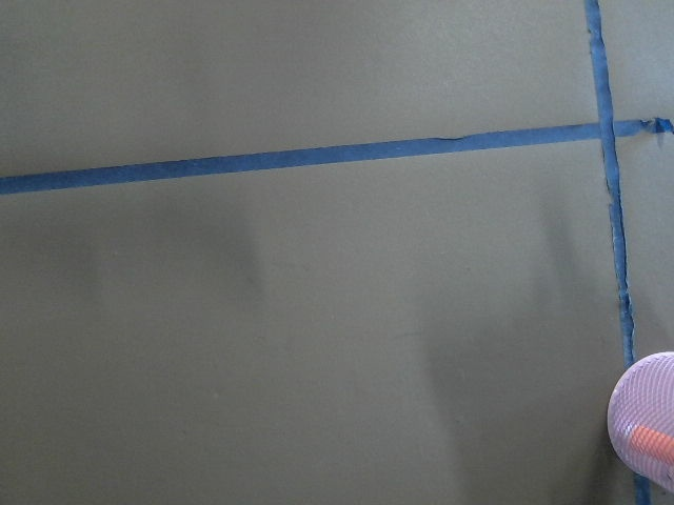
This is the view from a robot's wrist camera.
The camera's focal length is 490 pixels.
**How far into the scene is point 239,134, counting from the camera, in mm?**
295

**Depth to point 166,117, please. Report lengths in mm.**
292

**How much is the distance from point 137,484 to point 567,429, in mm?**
265

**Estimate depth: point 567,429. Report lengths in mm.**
308

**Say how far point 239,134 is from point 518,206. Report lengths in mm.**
178

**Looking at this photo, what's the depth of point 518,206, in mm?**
307

